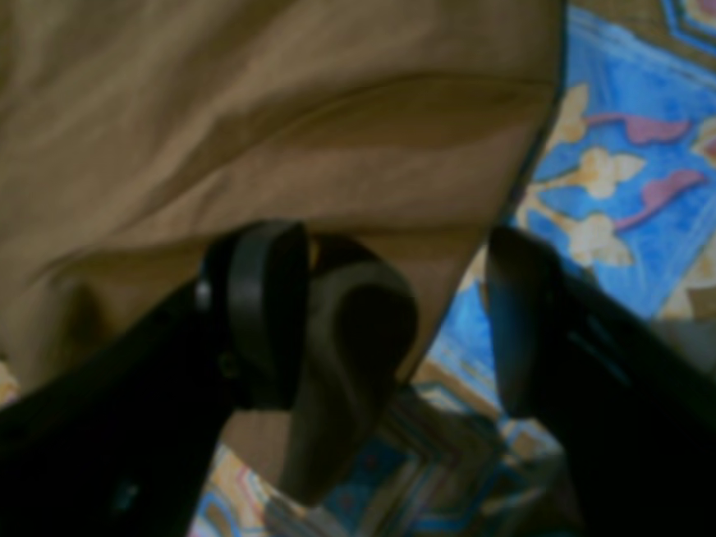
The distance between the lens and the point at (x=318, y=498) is 12.2 centimetres.
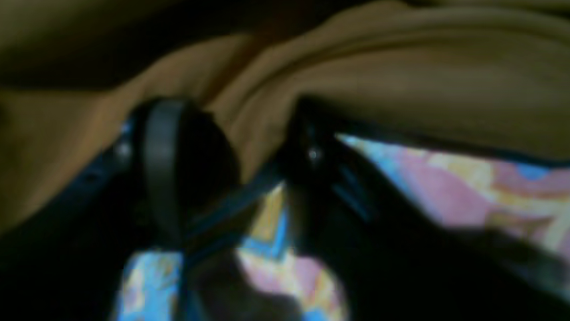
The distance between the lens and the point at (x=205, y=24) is 10.6 centimetres.
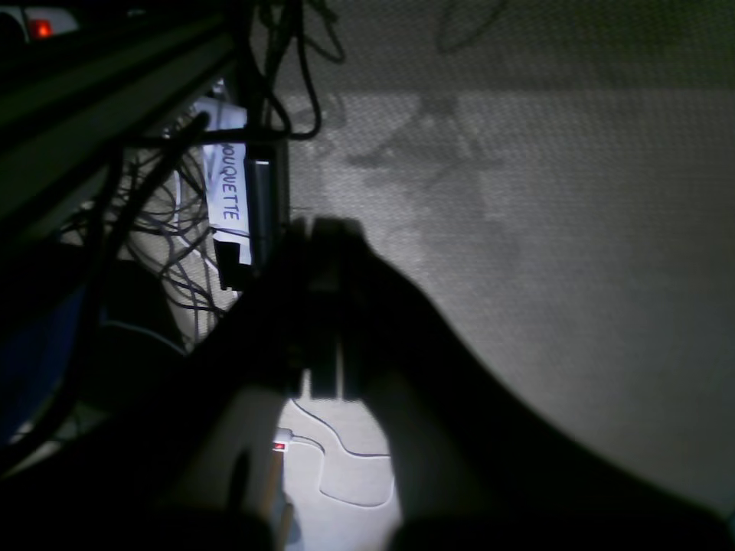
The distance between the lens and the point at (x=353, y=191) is 53.3 centimetres.
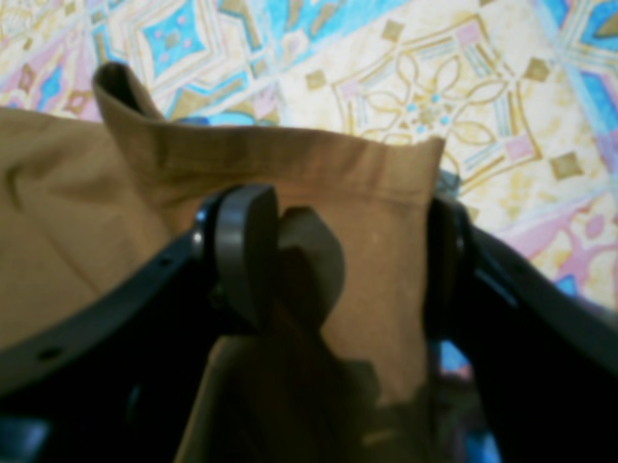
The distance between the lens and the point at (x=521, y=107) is 10.8 centimetres.
